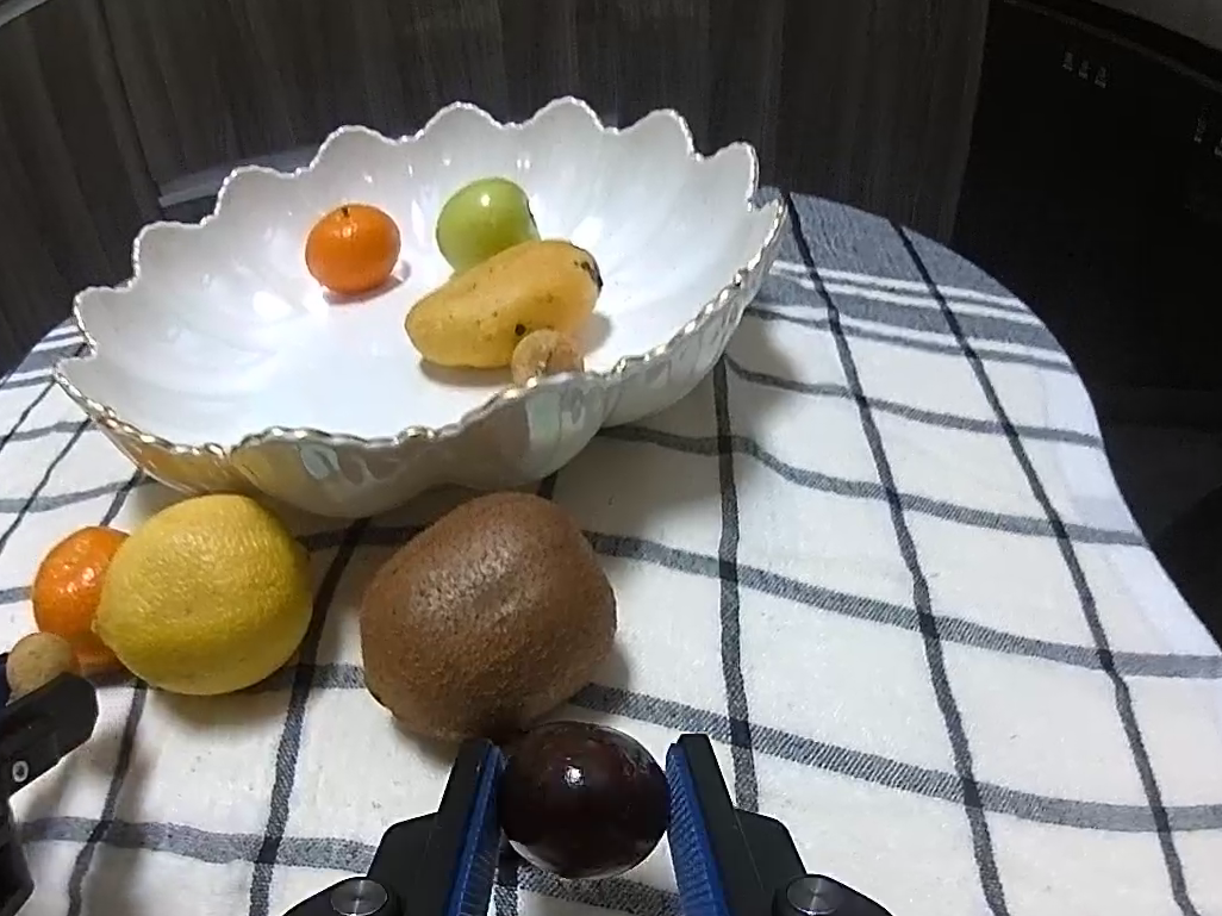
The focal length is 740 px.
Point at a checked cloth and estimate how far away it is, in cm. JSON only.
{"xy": [878, 559], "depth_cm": 21.4}
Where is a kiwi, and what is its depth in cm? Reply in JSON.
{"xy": [487, 618], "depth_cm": 15.7}
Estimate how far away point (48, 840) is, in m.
0.162
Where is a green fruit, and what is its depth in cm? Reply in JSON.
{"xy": [487, 215], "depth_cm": 29.2}
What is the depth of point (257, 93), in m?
0.660
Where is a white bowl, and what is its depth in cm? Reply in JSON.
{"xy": [223, 366], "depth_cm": 29.4}
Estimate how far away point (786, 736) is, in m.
0.179
